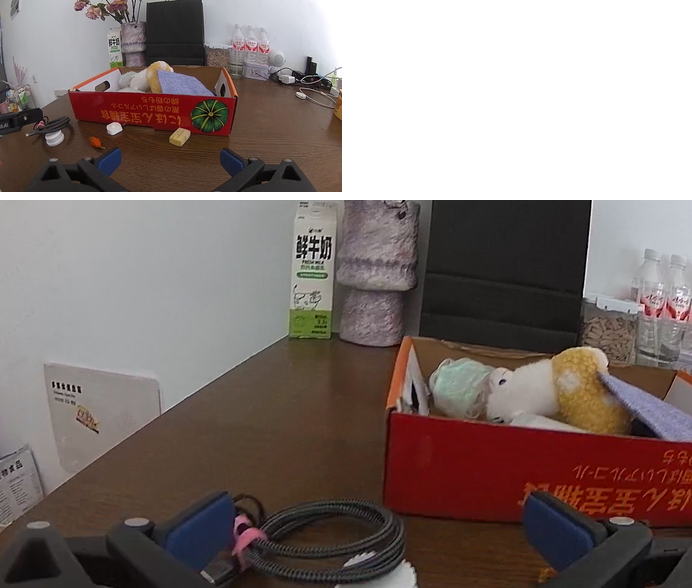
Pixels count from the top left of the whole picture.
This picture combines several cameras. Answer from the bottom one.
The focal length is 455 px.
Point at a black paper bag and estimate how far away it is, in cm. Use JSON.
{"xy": [505, 257], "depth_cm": 66.2}
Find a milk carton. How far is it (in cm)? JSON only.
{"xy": [314, 281], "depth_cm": 73.2}
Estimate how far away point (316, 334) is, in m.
0.76
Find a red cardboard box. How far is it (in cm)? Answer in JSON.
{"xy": [505, 468], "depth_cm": 26.3}
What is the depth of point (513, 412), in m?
0.38
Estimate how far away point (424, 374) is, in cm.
48.5
